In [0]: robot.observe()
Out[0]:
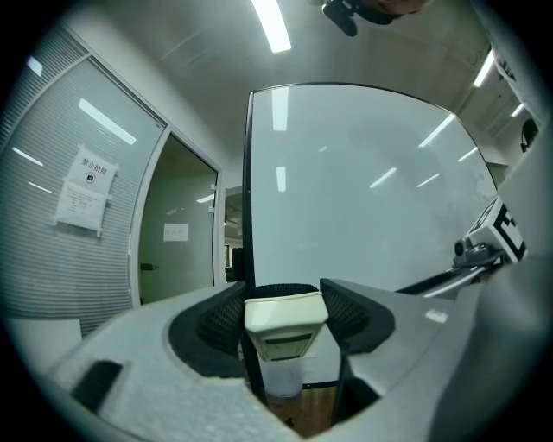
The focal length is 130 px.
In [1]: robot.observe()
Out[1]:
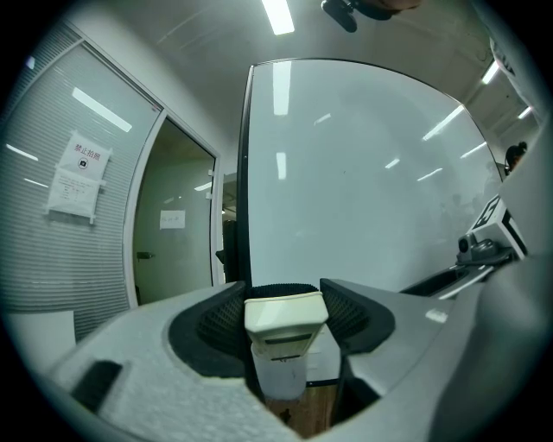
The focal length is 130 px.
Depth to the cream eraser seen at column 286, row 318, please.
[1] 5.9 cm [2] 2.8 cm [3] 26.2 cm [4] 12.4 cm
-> [1]
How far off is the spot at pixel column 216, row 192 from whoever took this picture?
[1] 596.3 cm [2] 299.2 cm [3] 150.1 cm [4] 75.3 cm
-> [3]
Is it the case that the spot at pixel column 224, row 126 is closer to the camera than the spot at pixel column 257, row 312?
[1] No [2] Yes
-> [1]
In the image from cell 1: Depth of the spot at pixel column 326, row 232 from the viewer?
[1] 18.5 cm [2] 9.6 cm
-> [1]
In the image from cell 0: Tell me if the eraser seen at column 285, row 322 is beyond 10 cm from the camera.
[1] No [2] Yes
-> [1]
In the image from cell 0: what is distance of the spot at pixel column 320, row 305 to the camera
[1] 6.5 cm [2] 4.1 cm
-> [1]
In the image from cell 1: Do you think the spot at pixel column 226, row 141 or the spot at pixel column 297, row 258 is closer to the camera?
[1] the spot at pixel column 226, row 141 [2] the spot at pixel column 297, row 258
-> [2]
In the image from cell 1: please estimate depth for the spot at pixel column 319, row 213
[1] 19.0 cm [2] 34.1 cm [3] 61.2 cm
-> [1]
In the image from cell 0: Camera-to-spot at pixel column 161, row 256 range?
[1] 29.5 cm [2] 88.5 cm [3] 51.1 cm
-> [2]
